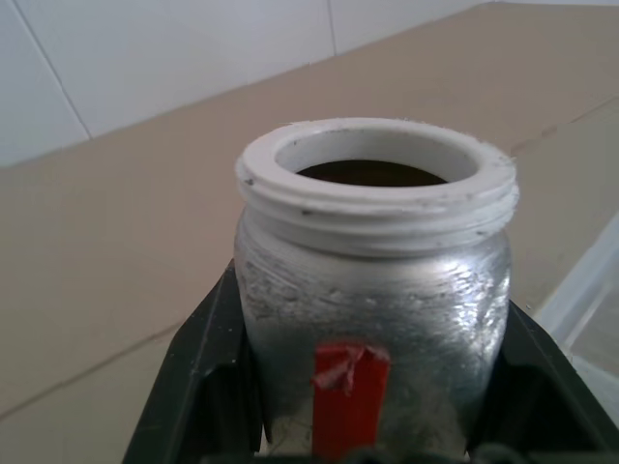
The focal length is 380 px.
### Tell me the distance from the camera to the spot at 436,247. Round it. Spell it out.
Five centimetres

### distance camera the spot at 250,289
Round it. Spell it out.
Six centimetres

### Based on this photo, what's the distance between the spot at 269,447 and the spot at 371,262? Round it. Spell it out.
Four centimetres

